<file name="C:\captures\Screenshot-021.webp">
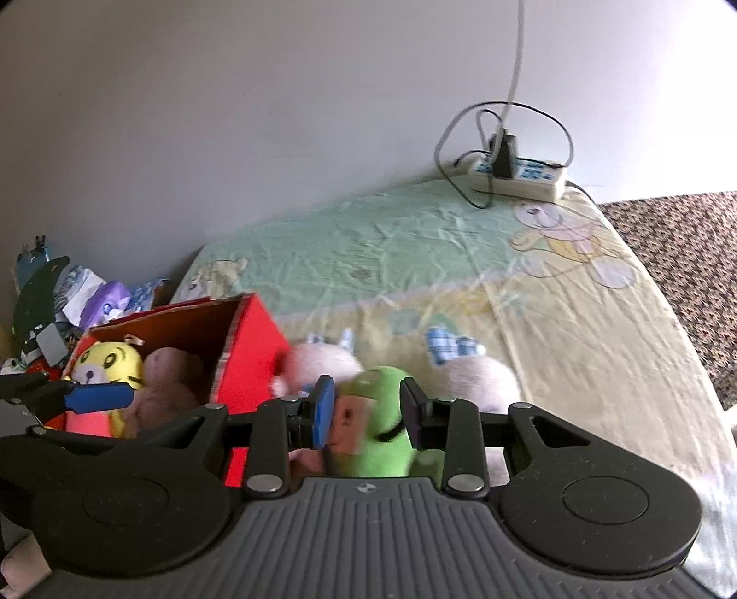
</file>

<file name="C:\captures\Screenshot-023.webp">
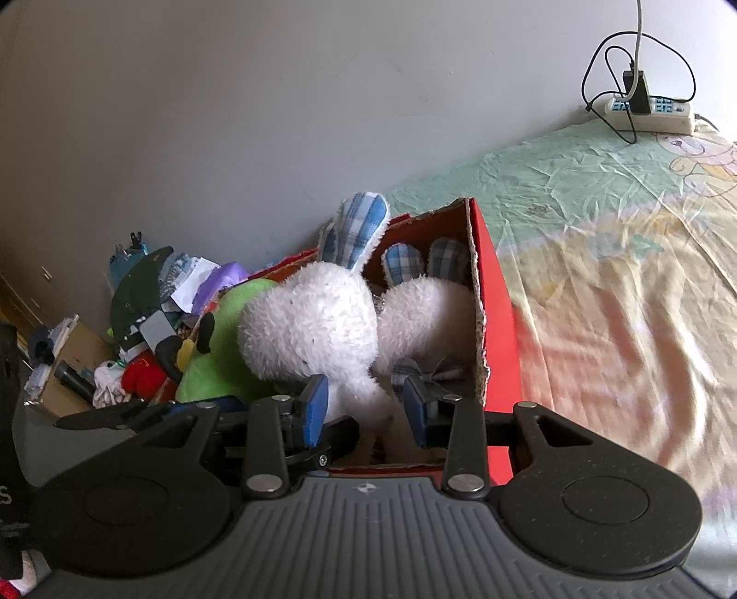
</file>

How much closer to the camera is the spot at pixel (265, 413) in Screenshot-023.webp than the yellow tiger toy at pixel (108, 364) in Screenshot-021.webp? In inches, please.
7.9 in
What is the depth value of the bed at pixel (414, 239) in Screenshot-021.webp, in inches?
19.3 in
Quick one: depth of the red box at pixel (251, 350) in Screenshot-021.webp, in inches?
10.5 in
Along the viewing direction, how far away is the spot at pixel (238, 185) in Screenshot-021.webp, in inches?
24.3 in
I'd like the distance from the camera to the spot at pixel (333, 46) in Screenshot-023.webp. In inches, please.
18.3 in
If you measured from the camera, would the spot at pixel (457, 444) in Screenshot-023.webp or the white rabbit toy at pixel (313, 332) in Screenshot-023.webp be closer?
the spot at pixel (457, 444) in Screenshot-023.webp
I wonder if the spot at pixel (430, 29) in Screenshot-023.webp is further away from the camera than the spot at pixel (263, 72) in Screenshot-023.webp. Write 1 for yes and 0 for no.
0
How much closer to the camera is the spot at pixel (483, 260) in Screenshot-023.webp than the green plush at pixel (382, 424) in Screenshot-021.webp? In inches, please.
1.7 in
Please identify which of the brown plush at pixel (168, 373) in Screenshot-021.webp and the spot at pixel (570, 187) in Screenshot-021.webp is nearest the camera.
the brown plush at pixel (168, 373) in Screenshot-021.webp
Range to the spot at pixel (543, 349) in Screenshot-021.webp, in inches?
12.1 in
